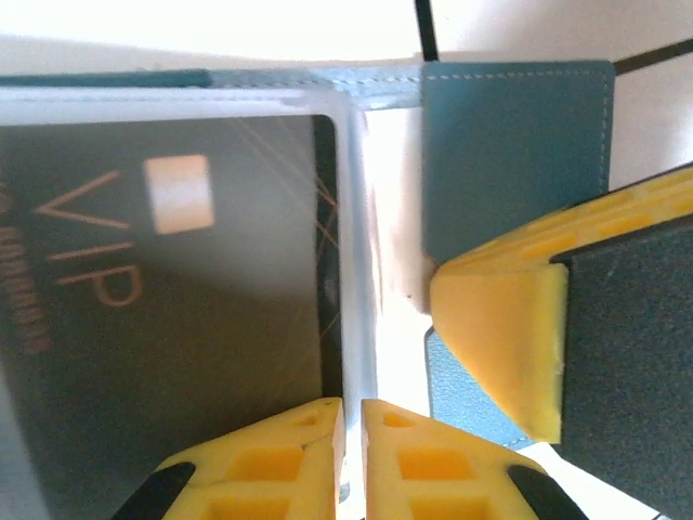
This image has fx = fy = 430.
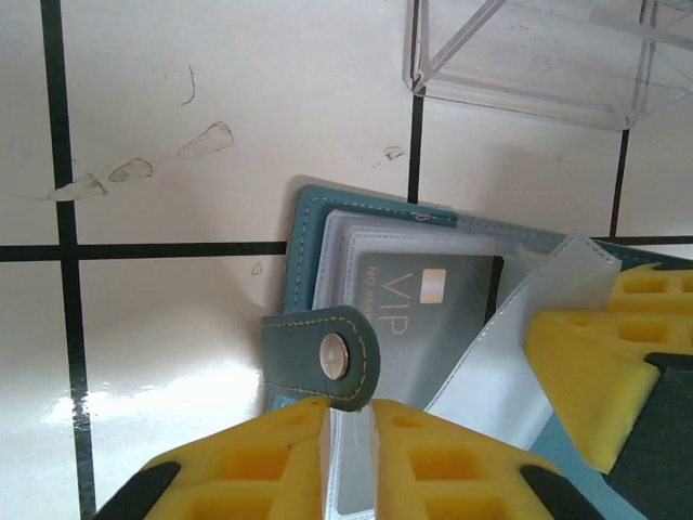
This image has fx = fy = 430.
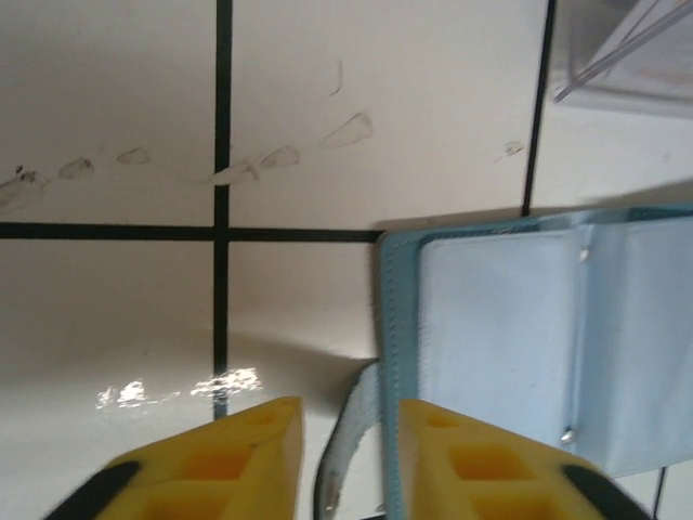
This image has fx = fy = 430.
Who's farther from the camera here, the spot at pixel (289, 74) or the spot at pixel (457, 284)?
the spot at pixel (457, 284)
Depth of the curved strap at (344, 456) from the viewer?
roughly 137mm
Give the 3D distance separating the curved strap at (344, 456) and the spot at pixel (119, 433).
roughly 67mm
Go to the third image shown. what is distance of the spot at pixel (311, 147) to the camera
roughly 118mm
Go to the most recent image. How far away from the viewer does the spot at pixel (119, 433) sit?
roughly 115mm
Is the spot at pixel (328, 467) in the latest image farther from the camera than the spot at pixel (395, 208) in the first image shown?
yep
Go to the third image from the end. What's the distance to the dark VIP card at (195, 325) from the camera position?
roughly 82mm
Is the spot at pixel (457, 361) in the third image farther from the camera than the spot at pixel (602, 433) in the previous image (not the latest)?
yep
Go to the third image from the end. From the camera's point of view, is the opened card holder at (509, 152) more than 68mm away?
yep
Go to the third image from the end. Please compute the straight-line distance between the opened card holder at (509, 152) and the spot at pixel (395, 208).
roughly 33mm
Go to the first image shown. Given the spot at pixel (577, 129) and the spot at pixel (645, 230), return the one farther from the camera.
the spot at pixel (577, 129)
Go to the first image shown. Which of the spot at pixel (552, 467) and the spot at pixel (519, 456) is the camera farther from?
the spot at pixel (552, 467)
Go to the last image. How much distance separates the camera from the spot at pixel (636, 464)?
roughly 169mm
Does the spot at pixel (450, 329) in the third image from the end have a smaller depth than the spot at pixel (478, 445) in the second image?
nope
